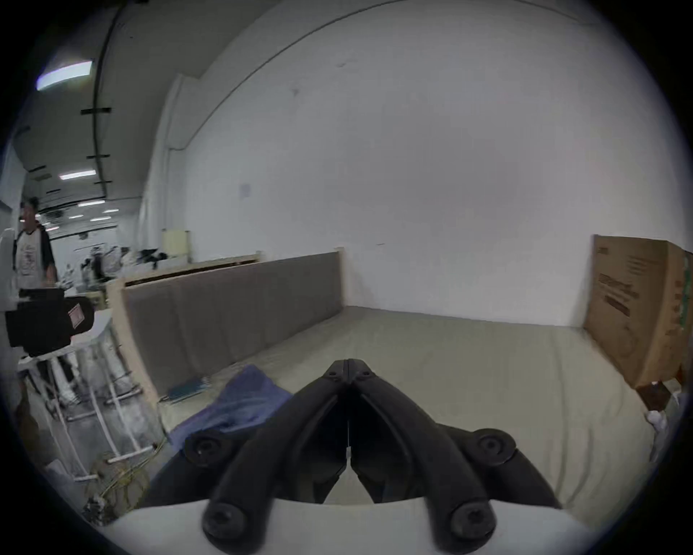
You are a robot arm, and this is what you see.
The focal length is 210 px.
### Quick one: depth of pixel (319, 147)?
I'd say 126.1 cm.

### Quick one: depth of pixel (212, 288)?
I'd say 59.1 cm.

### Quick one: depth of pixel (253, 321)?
I'd say 72.3 cm.

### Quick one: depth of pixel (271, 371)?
I'd say 63.0 cm.

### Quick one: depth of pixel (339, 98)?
I'd say 110.0 cm.

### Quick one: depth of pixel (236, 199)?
I'd say 189.4 cm.

